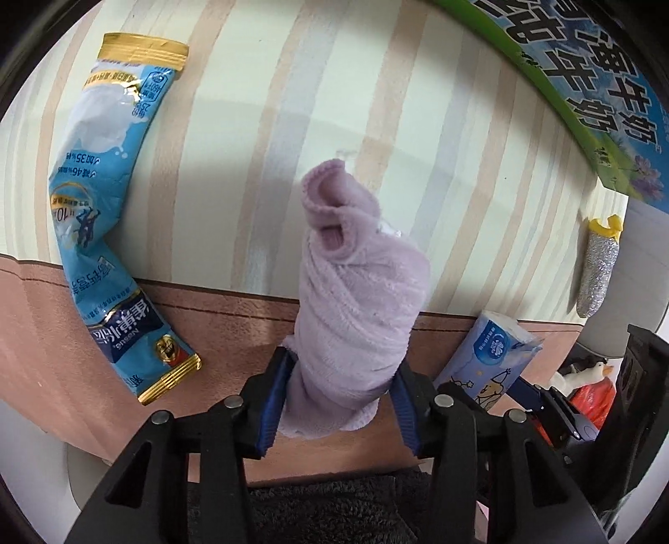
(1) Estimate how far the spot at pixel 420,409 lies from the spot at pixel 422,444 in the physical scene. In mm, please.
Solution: 13 mm
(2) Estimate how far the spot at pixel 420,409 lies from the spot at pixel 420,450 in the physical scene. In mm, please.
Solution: 15 mm
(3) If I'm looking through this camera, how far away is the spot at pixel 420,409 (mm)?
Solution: 73 mm
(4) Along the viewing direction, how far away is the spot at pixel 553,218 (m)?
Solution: 0.165 m
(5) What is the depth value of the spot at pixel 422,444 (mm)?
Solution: 62 mm
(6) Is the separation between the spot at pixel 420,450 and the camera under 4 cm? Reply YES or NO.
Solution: NO
